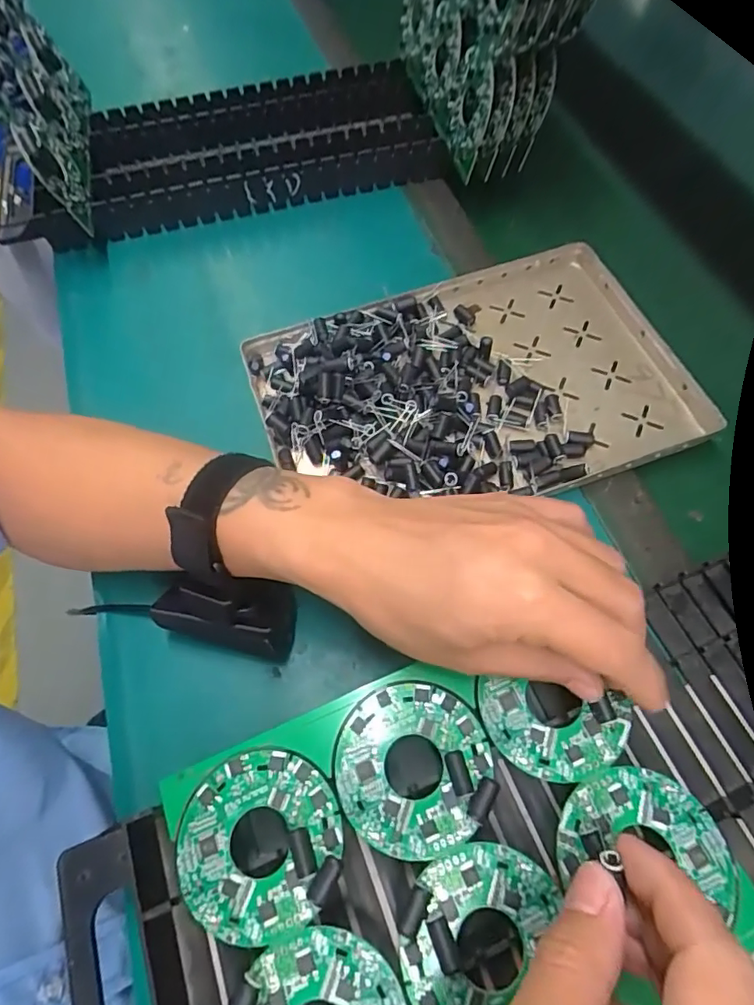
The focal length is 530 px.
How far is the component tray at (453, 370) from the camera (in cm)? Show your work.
Endpoints: (273, 455), (663, 339)
Physical size: about 26.9 cm
Apparent size = sqrt((663 - 273)^2 + (455 - 339)^2) = 407 px
Distance from the camera = focal length * physical size / apparent size = 530 * 26.9 / 407 = 35.0 cm
